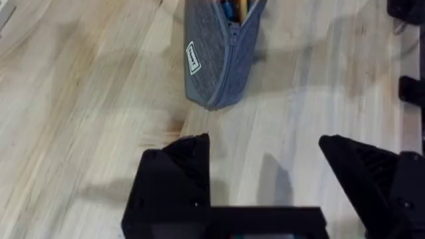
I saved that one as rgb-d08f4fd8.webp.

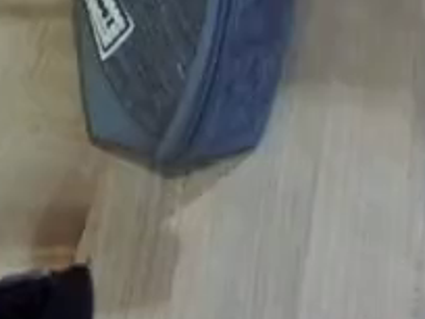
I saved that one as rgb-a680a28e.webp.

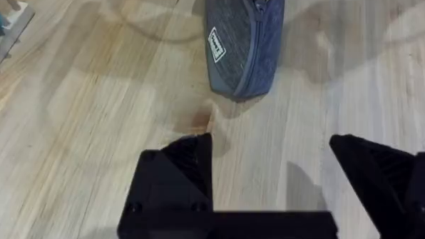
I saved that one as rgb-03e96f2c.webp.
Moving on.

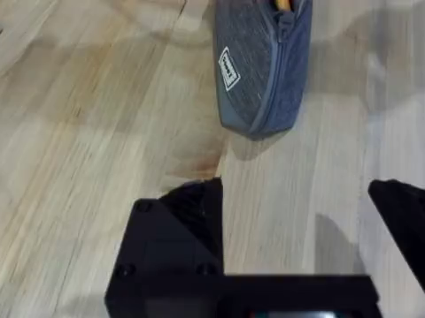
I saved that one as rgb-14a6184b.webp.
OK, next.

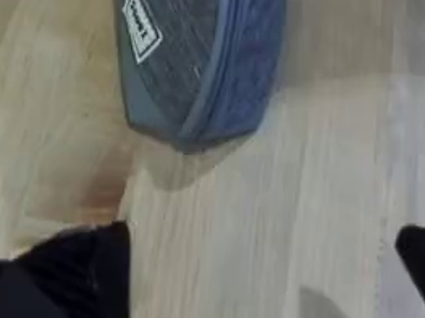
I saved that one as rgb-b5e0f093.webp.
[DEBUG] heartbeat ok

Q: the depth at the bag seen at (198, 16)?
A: 10.7 inches
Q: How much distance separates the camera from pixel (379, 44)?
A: 15.2 inches
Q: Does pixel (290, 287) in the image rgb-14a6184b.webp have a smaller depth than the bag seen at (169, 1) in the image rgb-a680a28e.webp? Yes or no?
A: Yes
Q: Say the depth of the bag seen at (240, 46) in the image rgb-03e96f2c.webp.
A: 10.6 inches
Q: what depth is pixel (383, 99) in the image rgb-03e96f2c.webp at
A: 13.5 inches
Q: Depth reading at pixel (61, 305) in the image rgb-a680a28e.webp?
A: 4.8 inches
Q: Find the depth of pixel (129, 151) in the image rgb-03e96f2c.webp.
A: 11.2 inches
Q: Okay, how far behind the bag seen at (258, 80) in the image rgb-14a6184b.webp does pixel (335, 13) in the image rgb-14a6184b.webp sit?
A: 5.2 inches
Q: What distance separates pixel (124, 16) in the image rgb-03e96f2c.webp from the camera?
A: 14.2 inches
